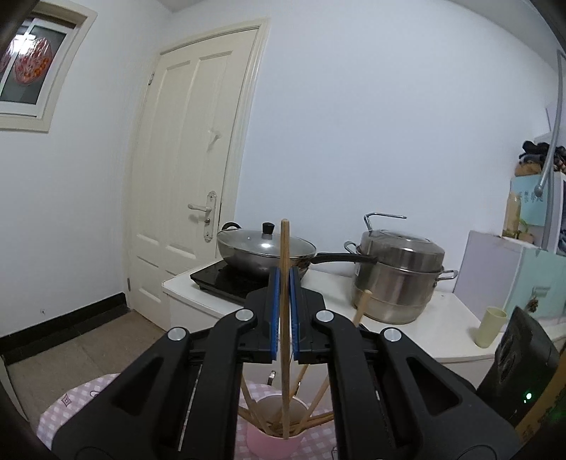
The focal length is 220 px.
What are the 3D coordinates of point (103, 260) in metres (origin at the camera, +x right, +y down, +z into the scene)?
(-1.306, 0.302, 1.151)

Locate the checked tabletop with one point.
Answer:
(71, 407)

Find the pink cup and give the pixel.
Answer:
[272, 444]

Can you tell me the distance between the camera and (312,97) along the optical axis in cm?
85.5

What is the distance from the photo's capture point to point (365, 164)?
820 mm

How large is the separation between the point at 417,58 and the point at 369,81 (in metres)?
0.323

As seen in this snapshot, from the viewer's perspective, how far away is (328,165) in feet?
2.830

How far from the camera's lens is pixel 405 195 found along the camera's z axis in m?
0.783

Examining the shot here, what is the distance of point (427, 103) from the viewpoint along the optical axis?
714 mm

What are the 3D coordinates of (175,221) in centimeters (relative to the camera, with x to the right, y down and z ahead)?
(-60.1, 1.8, 110.3)

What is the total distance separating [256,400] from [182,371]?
250 mm

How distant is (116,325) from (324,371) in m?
1.517

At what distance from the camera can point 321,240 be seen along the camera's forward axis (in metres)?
0.891

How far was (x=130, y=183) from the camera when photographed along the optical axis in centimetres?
121.7

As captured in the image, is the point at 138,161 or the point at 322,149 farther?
the point at 138,161

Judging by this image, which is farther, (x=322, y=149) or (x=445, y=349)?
(x=322, y=149)

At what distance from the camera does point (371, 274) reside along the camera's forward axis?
1.799 ft

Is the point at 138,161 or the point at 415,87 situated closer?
the point at 415,87

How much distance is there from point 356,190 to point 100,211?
156.6 centimetres
